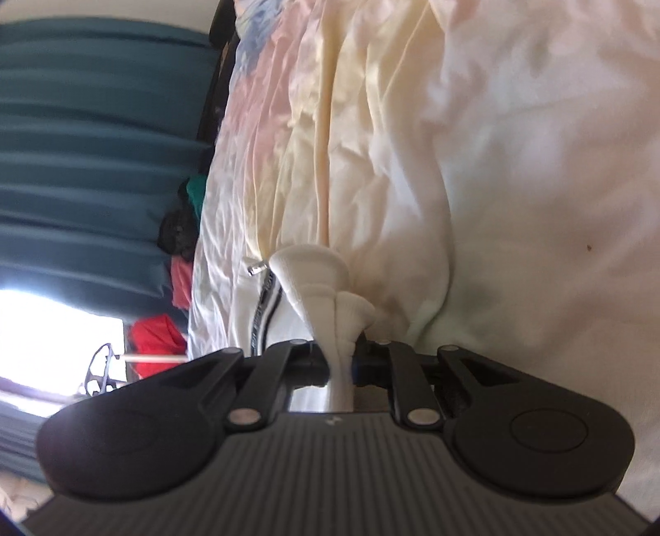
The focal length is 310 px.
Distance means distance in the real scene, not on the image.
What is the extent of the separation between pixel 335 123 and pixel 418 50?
0.095 metres

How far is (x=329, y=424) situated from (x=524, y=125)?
122mm

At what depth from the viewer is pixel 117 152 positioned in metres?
1.218

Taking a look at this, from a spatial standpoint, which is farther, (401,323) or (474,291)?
(401,323)

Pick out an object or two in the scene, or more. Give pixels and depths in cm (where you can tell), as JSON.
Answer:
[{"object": "sheet", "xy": [454, 144], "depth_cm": 12.8}, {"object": "trousers", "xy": [326, 297]}]

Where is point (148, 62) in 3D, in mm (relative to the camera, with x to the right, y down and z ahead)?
(-1068, -1119, 1234)

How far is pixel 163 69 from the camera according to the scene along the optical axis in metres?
1.281

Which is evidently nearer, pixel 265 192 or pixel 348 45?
pixel 348 45

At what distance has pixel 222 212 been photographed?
0.471 m

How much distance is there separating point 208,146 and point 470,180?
1.567m

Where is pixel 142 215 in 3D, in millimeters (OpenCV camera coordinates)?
(-972, -223, 1317)

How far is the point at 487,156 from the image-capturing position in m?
0.113

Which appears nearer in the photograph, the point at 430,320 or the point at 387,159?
the point at 430,320

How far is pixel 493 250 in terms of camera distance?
112 millimetres

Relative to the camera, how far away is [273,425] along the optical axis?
0.056 m

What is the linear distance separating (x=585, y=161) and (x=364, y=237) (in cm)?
13.4

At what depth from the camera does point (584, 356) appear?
0.075 m

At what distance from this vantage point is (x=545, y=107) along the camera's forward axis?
0.285ft
